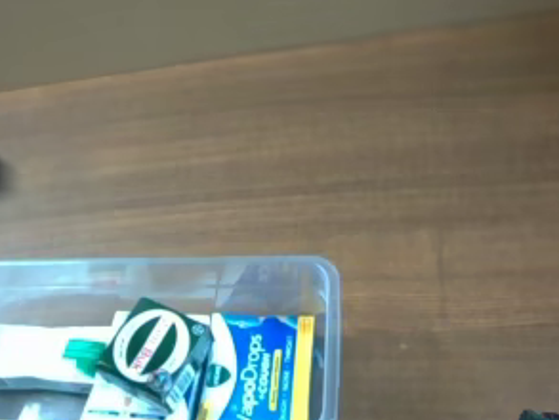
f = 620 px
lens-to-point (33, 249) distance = 606 mm
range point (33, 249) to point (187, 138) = 200 mm
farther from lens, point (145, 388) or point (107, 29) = point (107, 29)
